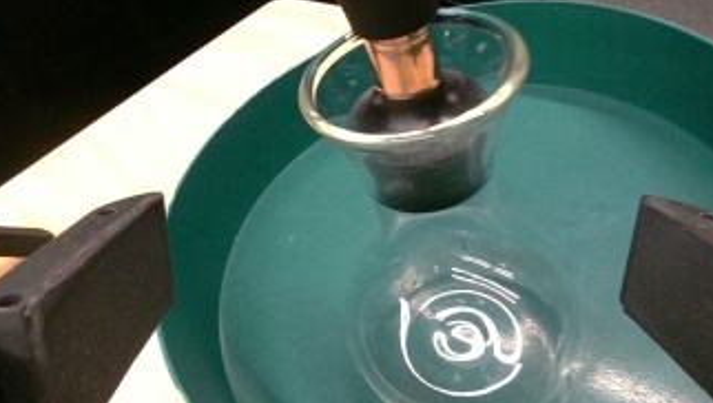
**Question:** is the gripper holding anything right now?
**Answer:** No, the jaws are open with nothing gripped between them.

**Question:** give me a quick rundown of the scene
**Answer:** A clear glass vessel with a flared rim stands in a round green tray, with a black piece with a copper-coloured band in its mouth. The tray is on a light tabletop, and the area beyond it at top left is dark. Two black gripper jaws show at the left and right edges.

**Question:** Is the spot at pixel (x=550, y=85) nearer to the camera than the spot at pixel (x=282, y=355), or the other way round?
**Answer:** the spot at pixel (x=282, y=355)

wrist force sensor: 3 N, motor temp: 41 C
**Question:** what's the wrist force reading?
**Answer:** 3 N

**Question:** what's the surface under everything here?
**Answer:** A pale, wood-look tabletop

